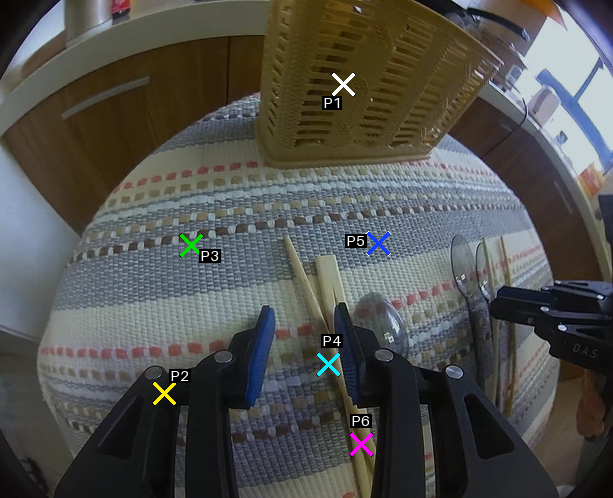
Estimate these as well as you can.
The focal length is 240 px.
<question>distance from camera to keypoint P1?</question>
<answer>4 inches</answer>
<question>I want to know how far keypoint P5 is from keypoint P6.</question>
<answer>5 inches</answer>
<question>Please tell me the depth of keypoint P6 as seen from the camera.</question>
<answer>4 inches</answer>
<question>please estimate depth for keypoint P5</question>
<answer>6 inches</answer>
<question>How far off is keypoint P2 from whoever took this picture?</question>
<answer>2 inches</answer>
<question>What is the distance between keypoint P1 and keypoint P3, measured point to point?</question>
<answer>5 inches</answer>
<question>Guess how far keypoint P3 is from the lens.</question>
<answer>5 inches</answer>
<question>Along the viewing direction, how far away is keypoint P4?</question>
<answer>5 inches</answer>
